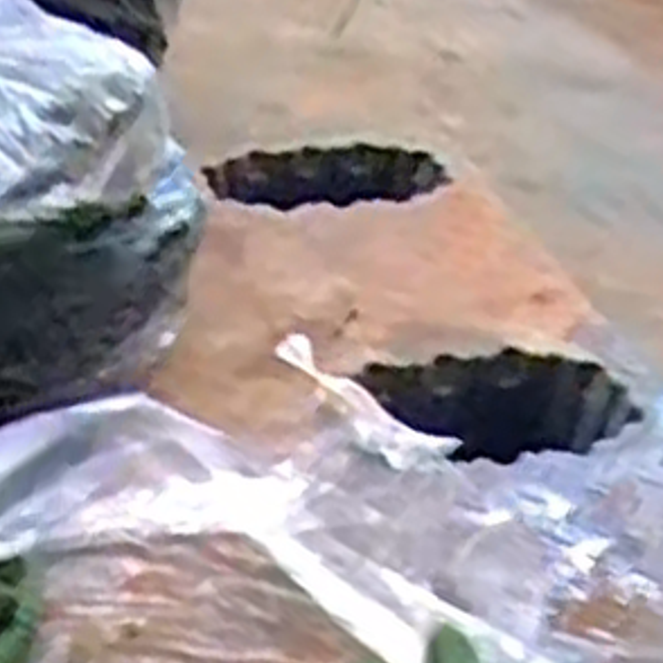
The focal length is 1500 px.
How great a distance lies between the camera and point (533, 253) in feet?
4.301

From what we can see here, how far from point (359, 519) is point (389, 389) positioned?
260 millimetres

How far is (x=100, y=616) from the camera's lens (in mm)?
918

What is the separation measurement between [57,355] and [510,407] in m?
0.348

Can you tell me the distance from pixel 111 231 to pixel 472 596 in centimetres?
36.9

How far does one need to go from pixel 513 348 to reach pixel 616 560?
25.1 centimetres

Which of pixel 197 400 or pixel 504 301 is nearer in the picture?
pixel 197 400

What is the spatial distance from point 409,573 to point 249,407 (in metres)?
0.269

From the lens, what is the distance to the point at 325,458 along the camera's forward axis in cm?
91.7

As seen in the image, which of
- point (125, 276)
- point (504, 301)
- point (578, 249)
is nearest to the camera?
point (125, 276)

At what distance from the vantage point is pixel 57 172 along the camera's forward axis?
1.020 meters

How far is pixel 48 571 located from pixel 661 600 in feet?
1.267

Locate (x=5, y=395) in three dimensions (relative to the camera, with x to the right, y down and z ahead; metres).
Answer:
(-0.230, 0.045, 1.045)

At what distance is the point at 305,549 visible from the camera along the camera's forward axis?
0.915 m

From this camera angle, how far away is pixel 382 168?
147.8cm

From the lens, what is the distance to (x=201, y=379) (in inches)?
45.26

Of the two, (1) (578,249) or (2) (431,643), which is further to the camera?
(1) (578,249)

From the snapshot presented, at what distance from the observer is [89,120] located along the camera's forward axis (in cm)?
104.2

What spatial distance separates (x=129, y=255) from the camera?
3.546 feet

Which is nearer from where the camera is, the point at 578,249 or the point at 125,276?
the point at 125,276

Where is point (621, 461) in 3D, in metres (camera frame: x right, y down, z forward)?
(0.206, 0.093, 1.092)

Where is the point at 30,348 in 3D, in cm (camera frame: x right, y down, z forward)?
(-21.1, 1.2, 104.2)

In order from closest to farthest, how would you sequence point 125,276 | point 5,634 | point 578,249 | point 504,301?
point 5,634, point 125,276, point 504,301, point 578,249
